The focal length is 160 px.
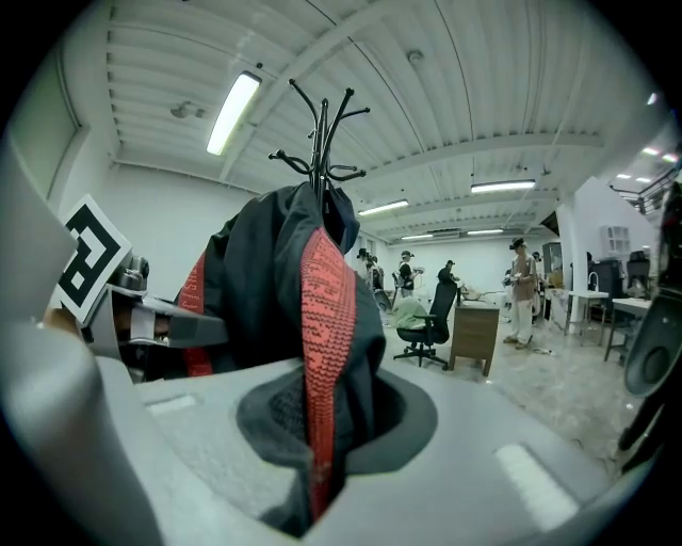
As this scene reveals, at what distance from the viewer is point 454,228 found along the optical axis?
159.82 inches

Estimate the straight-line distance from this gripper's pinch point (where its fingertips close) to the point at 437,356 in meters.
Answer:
2.306

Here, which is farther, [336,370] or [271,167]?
[271,167]

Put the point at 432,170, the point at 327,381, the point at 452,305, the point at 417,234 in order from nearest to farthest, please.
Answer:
1. the point at 327,381
2. the point at 452,305
3. the point at 432,170
4. the point at 417,234

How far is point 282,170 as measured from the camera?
244.3 centimetres

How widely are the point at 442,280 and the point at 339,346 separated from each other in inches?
81.72

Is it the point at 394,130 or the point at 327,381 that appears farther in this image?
the point at 394,130

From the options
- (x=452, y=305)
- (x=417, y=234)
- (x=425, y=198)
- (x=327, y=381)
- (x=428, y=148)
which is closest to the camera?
(x=327, y=381)

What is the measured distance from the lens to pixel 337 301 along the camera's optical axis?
84mm

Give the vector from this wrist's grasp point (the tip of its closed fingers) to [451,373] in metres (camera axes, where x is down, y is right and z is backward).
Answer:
(1.072, 1.207, -1.299)

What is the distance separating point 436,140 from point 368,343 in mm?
2711

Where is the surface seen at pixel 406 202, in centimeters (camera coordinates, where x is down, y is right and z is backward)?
(-139.5, 126.3, -292.4)

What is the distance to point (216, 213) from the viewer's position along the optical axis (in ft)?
7.421

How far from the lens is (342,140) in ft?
6.015

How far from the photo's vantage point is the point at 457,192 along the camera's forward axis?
282.1 cm

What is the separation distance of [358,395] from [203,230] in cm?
316.2

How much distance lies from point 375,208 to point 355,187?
757 mm

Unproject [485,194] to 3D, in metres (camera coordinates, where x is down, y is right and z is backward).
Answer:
(-1.713, 3.140, -2.643)

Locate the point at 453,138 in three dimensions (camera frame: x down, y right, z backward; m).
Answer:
(-1.796, 1.477, -1.515)

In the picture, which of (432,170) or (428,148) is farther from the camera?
(432,170)

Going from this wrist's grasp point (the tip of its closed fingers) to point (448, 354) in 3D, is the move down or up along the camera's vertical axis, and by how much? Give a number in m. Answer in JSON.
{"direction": "down", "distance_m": 1.031}

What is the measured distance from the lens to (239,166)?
2.164m

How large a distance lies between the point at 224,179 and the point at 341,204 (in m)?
3.081

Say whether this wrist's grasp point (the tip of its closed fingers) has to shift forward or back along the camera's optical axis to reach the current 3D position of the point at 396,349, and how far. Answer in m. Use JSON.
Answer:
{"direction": "forward", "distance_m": 2.045}

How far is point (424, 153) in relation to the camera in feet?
6.206

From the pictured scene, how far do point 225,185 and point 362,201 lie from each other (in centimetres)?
292.5

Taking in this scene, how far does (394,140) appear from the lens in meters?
1.773
